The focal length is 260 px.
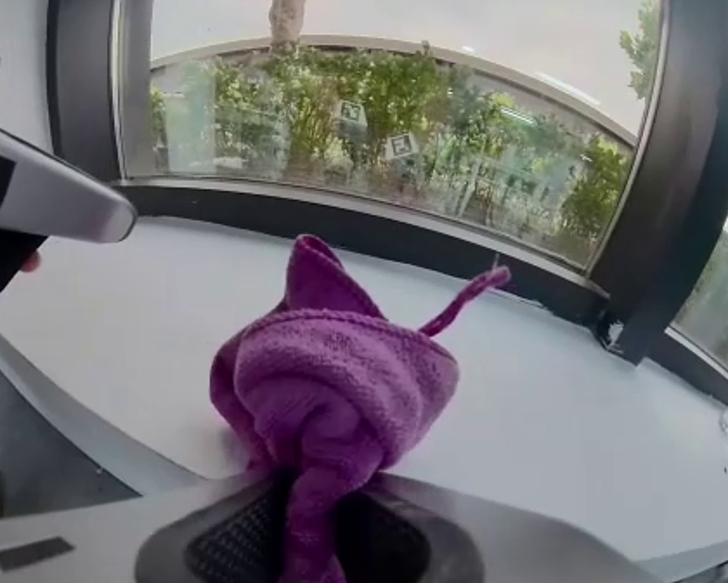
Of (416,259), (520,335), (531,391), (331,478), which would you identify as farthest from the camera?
(416,259)

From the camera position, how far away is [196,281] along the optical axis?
22.7 cm

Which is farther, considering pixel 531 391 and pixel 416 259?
pixel 416 259

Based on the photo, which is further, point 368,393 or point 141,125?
point 141,125

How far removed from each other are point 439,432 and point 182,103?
60.8 centimetres

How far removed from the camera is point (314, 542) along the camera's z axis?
6.5cm

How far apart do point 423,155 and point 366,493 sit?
15.71 inches

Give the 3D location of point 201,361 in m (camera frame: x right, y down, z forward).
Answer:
(-0.111, 0.047, 0.154)

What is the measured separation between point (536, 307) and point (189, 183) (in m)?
0.534

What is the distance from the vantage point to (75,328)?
0.144 m

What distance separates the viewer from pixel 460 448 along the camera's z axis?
0.467 feet

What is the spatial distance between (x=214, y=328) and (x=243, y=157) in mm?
347

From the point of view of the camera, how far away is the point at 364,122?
35.5 cm

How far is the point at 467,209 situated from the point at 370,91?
21.4 cm

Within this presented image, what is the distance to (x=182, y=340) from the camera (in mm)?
165

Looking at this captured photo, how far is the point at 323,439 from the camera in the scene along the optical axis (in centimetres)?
7.4

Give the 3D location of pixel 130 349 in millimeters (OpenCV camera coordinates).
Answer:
(-173, 38, 146)

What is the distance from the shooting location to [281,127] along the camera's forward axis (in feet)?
1.221

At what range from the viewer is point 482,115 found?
12.82 inches

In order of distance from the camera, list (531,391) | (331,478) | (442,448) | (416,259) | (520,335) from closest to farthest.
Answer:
(331,478) → (442,448) → (531,391) → (520,335) → (416,259)

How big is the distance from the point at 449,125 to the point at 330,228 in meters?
0.220

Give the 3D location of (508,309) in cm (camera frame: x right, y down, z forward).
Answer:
(17.4, 1.8, 30.4)

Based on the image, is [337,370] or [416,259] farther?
[416,259]
